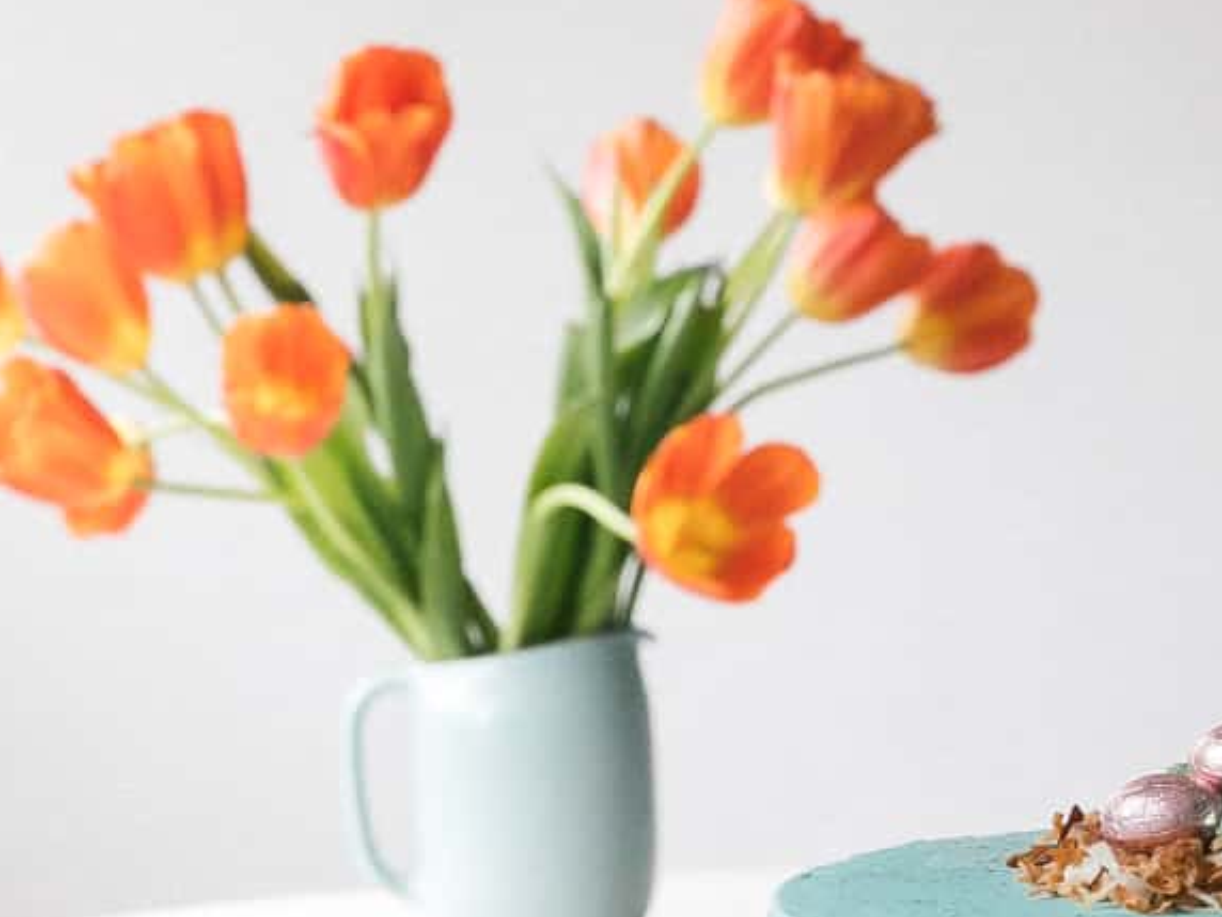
the light blue pitcher distance from lens	2.3 metres
depth reading for the green leaf at pixel column 400, row 400	2.3 metres
